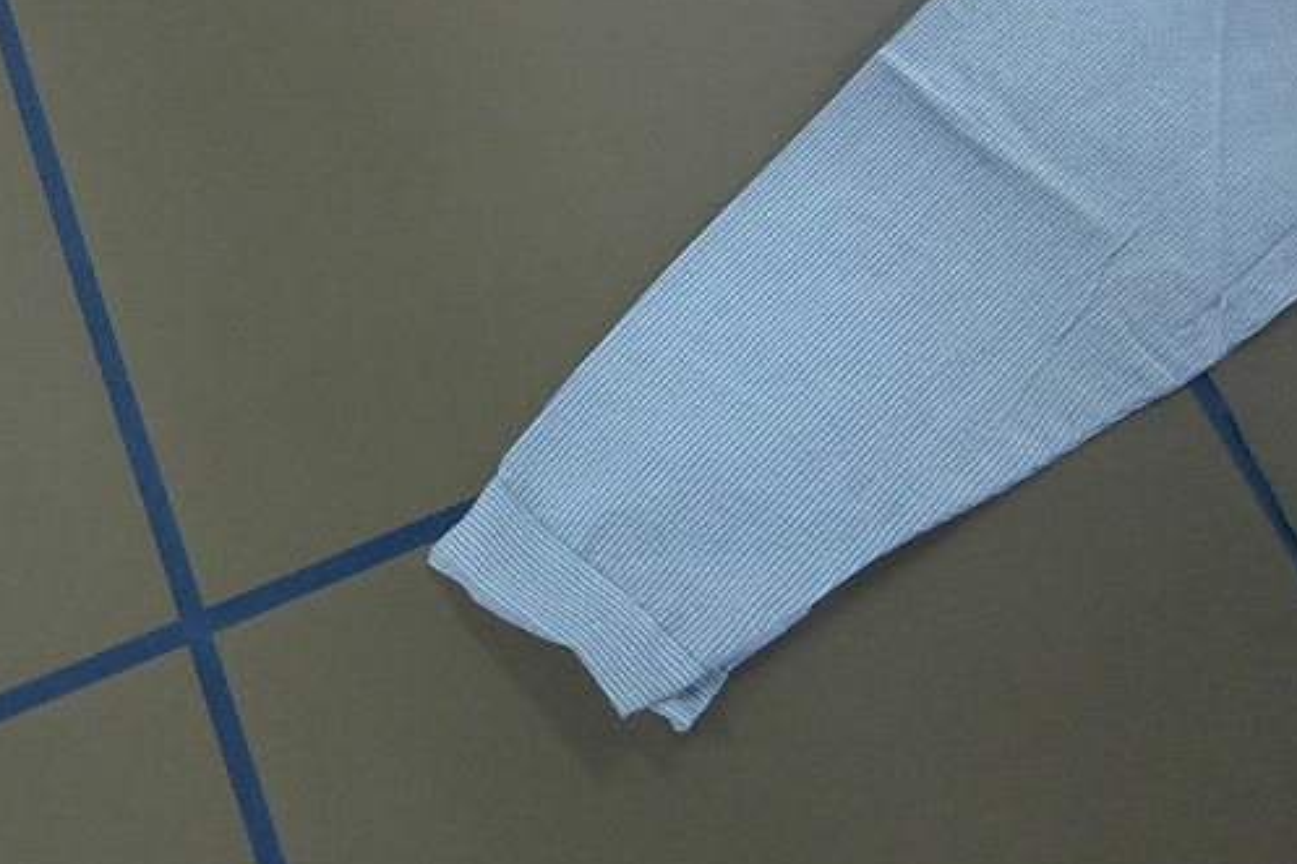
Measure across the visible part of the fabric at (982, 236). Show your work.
Actual span ≈ 17.1 cm
Edges: (847, 91), (1139, 403)
Apparent span = √((1139 - 847)² + (403 - 91)²) = 427 px
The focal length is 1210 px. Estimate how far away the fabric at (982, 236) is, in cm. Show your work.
Depth = focal length · actual span / apparent span = 1210 · 17.1 / 427 = 48.5 cm
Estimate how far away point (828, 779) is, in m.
0.45
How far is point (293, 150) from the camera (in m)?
0.53
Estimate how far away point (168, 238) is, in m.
0.52
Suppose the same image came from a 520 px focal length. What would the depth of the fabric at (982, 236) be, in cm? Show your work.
Depth = focal length · actual span / apparent span = 520 · 17.1 / 427 = 20.8 cm
